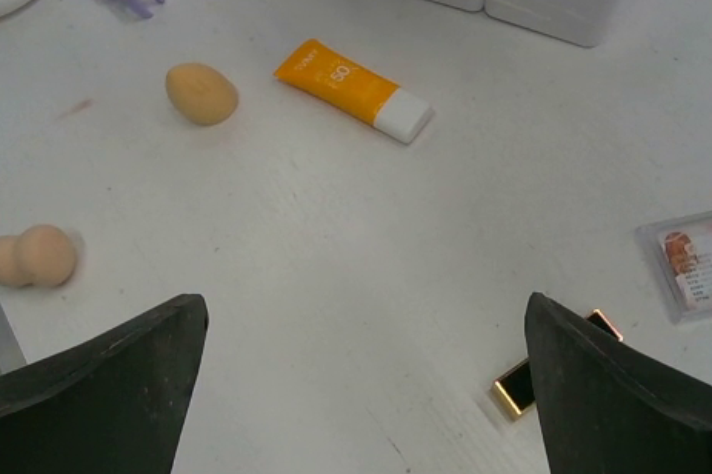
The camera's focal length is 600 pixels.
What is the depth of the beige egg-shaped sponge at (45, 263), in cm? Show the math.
Physical span ~ 3.7 cm
Endpoints: (45, 225), (45, 285)
Span in the image = 285 - 225 = 60 px
Depth = focal length * physical span / span in the image = 600 * 3.7 / 60 = 37.0 cm
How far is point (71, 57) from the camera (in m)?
0.47
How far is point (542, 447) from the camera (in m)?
0.33
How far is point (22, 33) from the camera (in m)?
0.49
